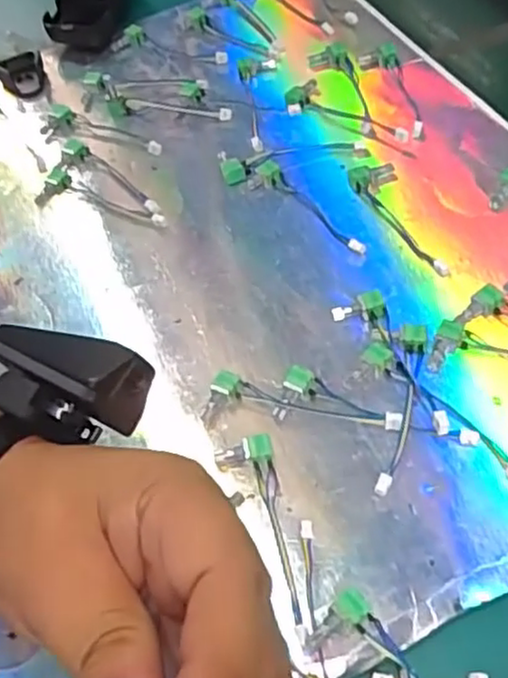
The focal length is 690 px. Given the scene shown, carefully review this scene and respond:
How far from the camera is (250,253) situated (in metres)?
0.41

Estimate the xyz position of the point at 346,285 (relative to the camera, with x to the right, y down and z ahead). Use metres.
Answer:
(0.051, -0.030, 0.385)

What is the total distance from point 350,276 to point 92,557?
24.5 centimetres

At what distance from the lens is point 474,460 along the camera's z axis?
0.31 m

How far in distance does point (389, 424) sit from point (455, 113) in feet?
0.79

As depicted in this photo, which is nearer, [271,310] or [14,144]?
[271,310]

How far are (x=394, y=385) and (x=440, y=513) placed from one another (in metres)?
0.07

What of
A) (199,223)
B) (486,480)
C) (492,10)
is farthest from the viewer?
(492,10)

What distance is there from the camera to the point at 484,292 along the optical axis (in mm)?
360

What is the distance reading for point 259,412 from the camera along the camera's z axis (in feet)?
1.12

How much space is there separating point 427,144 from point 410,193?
4.5 cm

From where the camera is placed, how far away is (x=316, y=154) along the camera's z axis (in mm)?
452

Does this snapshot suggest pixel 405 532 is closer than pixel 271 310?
Yes

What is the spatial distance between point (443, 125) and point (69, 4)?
30.6cm

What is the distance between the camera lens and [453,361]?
347 mm

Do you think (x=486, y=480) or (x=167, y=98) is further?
(x=167, y=98)

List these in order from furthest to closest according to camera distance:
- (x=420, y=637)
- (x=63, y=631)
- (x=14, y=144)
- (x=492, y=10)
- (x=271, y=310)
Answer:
(x=492, y=10), (x=14, y=144), (x=271, y=310), (x=420, y=637), (x=63, y=631)

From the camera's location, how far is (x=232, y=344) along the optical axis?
1.220 feet

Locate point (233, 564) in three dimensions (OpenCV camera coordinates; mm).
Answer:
(-5, 54, 167)

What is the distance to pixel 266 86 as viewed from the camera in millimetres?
516

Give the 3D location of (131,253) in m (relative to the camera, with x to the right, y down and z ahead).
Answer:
(-0.075, -0.053, 0.418)

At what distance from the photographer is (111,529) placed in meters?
0.19

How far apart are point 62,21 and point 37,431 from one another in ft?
1.34
